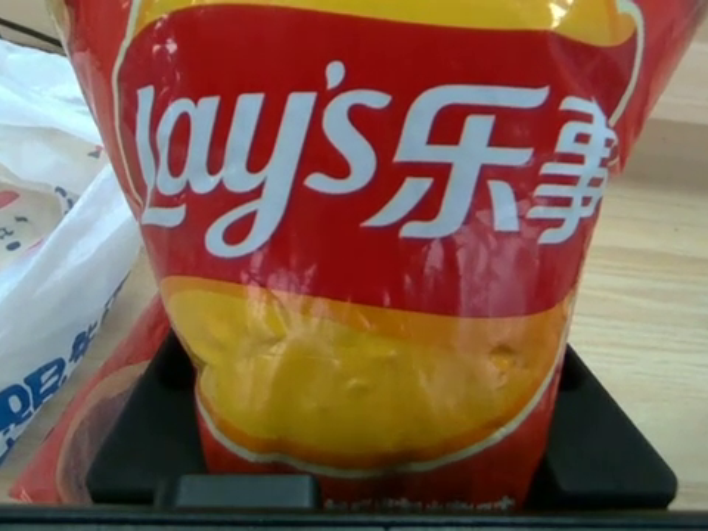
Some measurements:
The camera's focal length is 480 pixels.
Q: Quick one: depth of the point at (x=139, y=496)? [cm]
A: 6.5cm.
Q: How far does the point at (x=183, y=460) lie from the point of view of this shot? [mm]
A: 69mm.
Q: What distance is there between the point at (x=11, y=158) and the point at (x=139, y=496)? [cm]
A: 29.8cm.
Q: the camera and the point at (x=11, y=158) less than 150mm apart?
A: Nope.
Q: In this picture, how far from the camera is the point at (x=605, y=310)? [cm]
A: 29.7cm.
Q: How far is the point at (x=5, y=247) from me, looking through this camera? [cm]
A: 26.2cm.
